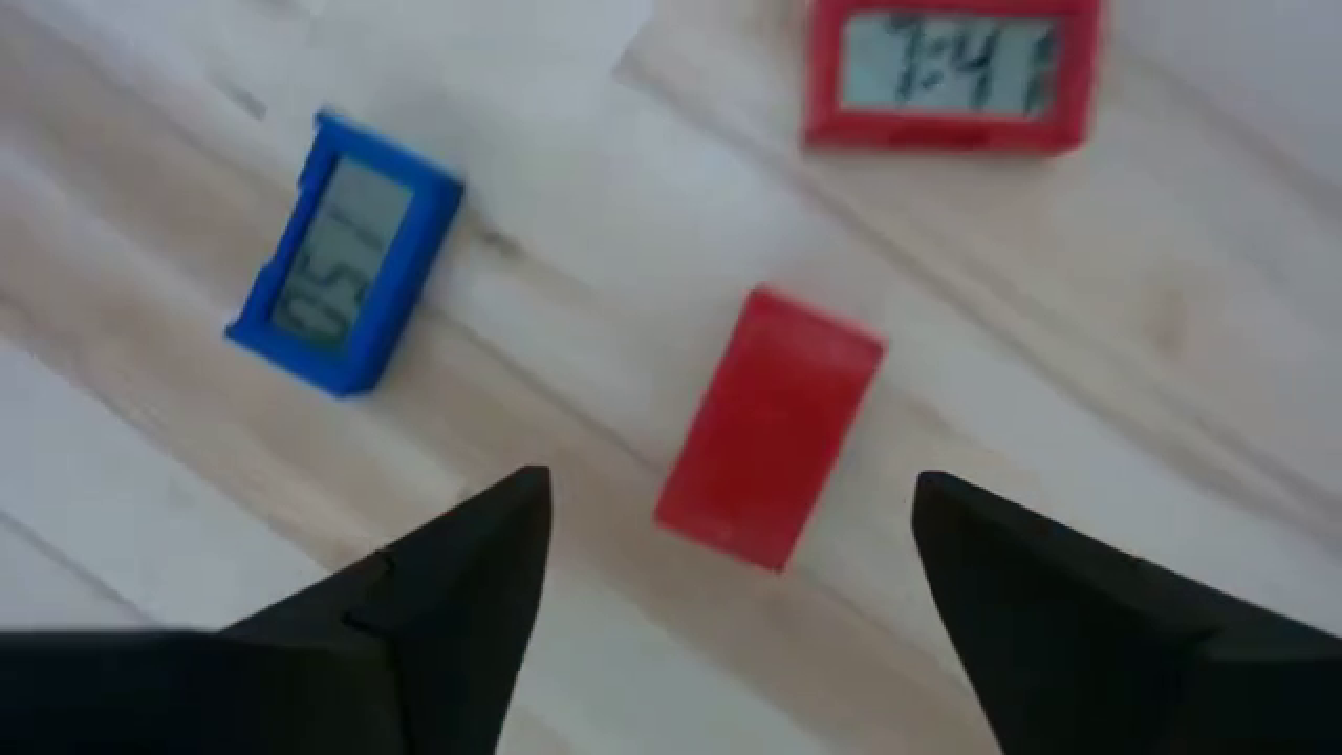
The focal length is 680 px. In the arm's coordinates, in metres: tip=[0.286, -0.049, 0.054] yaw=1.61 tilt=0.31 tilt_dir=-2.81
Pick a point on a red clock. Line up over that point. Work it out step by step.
Red clock: pixel (955, 74)
Spot straight below the gripper: (736, 445)
Offset right in the image ≈ 0.049 m
Offset up in the image ≈ 0.086 m
Image right, in the arm's axes = (cos(yaw), sin(yaw)) = (cos(1.61), sin(1.61)) = (-0.039, 0.999)
Image up, in the arm's axes = (-sin(yaw), cos(yaw)) = (-0.999, -0.039)
Move = offset right · image right + offset up · image up = 0.049 · (-0.039, 0.999) + 0.086 · (-0.999, -0.039) = (-0.088, 0.046) m
New position = tip + move = (0.286, -0.049) + (-0.088, 0.046) = (0.198, -0.003) m
Length of the move = √((-0.088)² + 0.046²) = 0.099 m
Lined up already (within 0.02 m)? 0.099 ≥ 0.02, so no
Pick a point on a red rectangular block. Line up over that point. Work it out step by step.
Red rectangular block: pixel (770, 426)
Spot straight below the gripper: (736, 445)
Offset right in the image ≈ 0.008 m
Offset up in the image ≈ 0.005 m
Image right, in the arm's axes = (cos(yaw), sin(yaw)) = (cos(1.61), sin(1.61)) = (-0.039, 0.999)
Image up, in the arm's axes = (-sin(yaw), cos(yaw)) = (-0.999, -0.039)
Move = offset right · image right + offset up · image up = 0.008 · (-0.039, 0.999) + 0.005 · (-0.999, -0.039) = (-0.005, 0.008) m
New position = tip + move = (0.286, -0.049) + (-0.005, 0.008) = (0.281, -0.041) m
Length of the move = √((-0.005)² + 0.008²) = 0.009 m
Lined up already (within 0.02 m)? 0.009 < 0.02, so yes
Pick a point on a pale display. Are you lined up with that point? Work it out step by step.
Pale display: pixel (347, 252)
Spot straight below the gripper: (736, 445)
Offset right in the image ≈ -0.093 m
Offset up in the image ≈ 0.046 m
Image right, in the arm's axes = (cos(yaw), sin(yaw)) = (cos(1.61), sin(1.61)) = (-0.039, 0.999)
Image up, in the arm's axes = (-sin(yaw), cos(yaw)) = (-0.999, -0.039)
Move = offset right · image right + offset up · image up = -0.093 · (-0.039, 0.999) + 0.046 · (-0.999, -0.039) = (-0.042, -0.095) m
New position = tip + move = (0.286, -0.049) + (-0.042, -0.095) = (0.244, -0.144) m
Length of the move = √((-0.042)² + (-0.095)²) = 0.104 m
Lined up (within 0.02 m)? 0.104 ≥ 0.02, so no
